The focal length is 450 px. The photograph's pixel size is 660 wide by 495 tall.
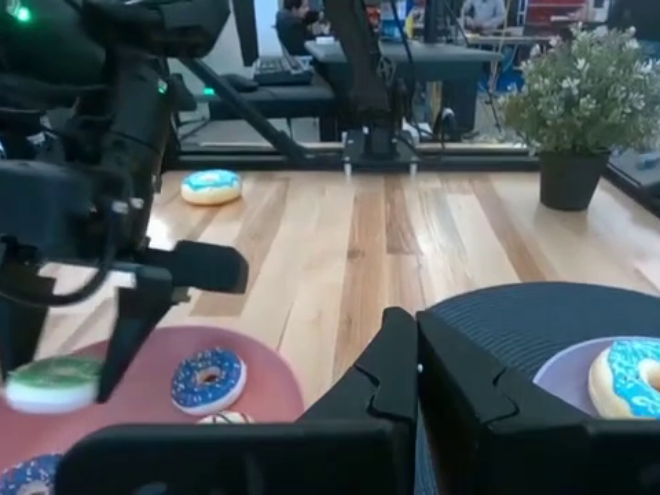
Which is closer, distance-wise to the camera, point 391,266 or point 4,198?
point 4,198

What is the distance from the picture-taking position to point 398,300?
1.324ft

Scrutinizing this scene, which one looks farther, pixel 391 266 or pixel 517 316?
pixel 391 266

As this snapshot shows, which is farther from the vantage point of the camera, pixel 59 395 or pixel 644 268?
pixel 644 268

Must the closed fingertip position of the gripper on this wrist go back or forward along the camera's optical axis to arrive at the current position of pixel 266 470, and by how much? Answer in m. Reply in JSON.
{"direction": "back", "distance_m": 0.071}

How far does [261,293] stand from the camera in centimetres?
42.6

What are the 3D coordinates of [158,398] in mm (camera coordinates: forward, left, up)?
(304, 112, -99)

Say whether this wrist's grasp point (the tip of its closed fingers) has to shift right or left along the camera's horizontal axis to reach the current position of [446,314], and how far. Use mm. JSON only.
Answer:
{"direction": "right", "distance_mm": 80}

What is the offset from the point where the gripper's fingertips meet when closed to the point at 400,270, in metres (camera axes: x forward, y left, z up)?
(0.343, -0.052, -0.004)

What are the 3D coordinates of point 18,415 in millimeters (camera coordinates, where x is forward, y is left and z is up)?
(286, 188, -102)

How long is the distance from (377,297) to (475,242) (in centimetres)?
16.0

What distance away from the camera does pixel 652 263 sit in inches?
17.42

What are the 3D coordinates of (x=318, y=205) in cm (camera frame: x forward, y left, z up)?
(61.2, 1.5, 5.7)

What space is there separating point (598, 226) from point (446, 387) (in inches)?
21.67

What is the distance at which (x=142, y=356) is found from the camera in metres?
0.327

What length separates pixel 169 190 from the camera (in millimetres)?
676

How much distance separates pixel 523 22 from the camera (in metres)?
3.383

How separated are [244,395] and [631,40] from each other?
0.560 m

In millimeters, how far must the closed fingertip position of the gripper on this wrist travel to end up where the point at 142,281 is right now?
186

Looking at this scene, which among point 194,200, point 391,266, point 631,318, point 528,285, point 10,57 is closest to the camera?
point 10,57

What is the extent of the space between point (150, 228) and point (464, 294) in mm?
380

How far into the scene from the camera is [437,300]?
15.79 inches

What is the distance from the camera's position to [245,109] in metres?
0.719

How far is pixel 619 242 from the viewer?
486 mm

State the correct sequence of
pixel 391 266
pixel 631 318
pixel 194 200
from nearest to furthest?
pixel 631 318 → pixel 391 266 → pixel 194 200

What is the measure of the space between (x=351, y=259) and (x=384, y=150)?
0.317 metres

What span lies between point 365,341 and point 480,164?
480mm
